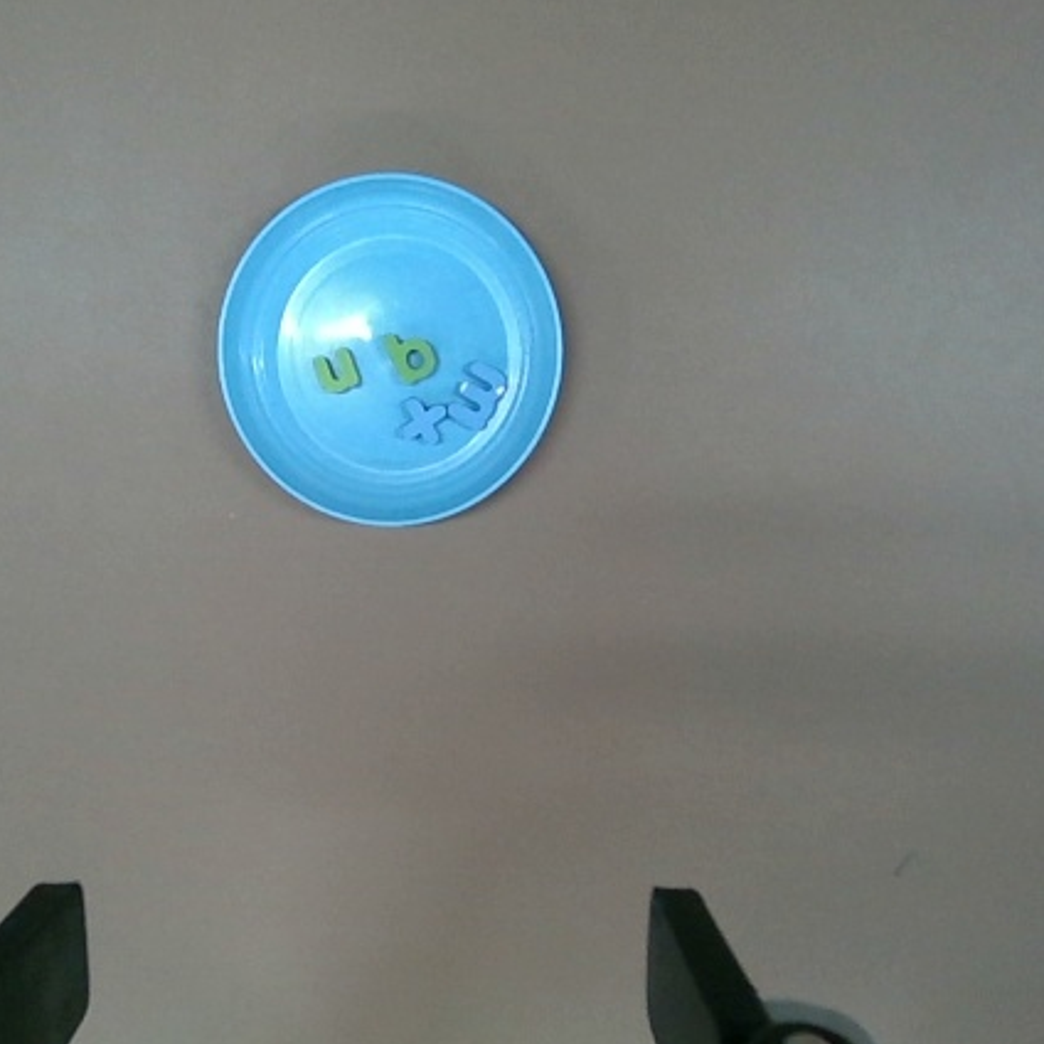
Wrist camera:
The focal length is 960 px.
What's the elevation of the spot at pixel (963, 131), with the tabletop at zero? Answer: 0.0 inches
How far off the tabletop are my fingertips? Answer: 17.4 inches
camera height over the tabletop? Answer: 23.2 inches
